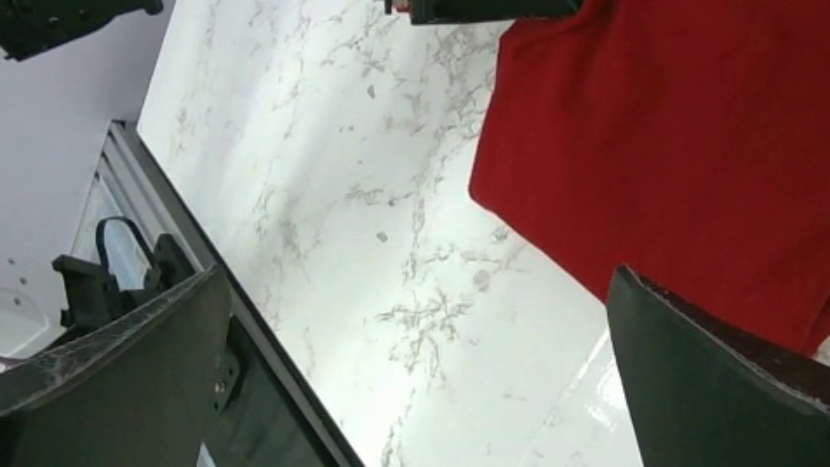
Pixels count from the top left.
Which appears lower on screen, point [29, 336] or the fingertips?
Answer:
point [29, 336]
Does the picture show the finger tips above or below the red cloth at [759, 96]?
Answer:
below
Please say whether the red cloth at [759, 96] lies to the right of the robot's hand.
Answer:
yes
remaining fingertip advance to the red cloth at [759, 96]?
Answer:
about 13.2 cm
